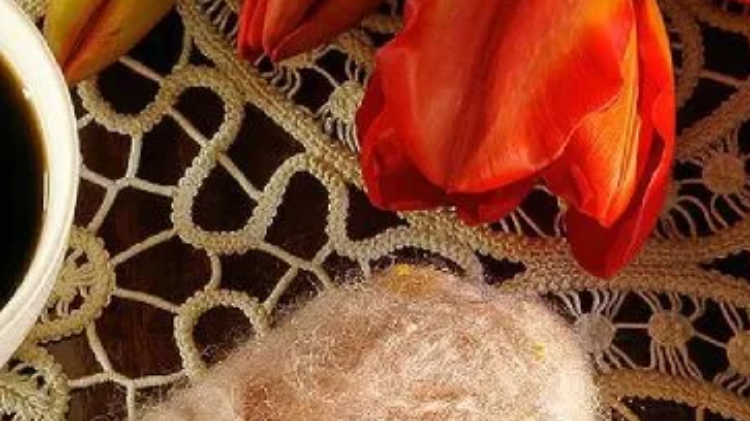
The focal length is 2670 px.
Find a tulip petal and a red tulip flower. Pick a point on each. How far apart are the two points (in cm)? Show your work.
Tulip petal: pixel (651, 153), depth ~ 57.8 cm
Red tulip flower: pixel (527, 95), depth ~ 55.4 cm
Gap across the image ~ 2.9 cm
Depth gap = 57.8 - 55.4 = 2.4 cm
Straight-line distance = sqrt(gap across the image**2 + depth gap**2) = sqrt(2.9**2 + 2.4**2) = 3.8 cm
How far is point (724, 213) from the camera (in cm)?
63.5
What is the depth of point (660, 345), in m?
0.635
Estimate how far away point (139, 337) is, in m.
0.639
